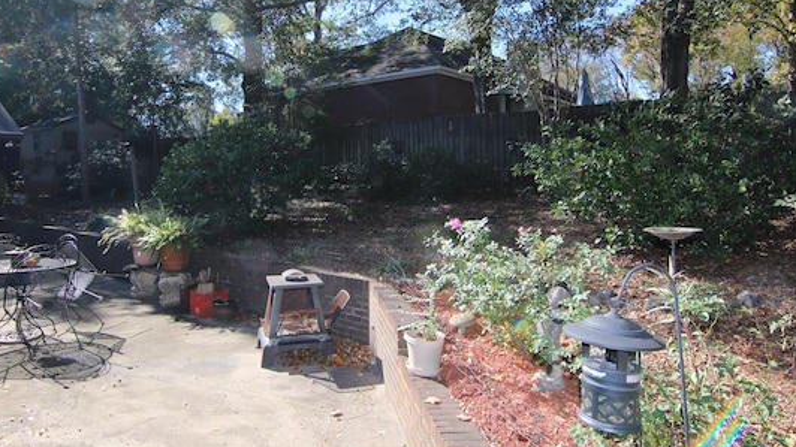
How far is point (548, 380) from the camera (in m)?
3.24
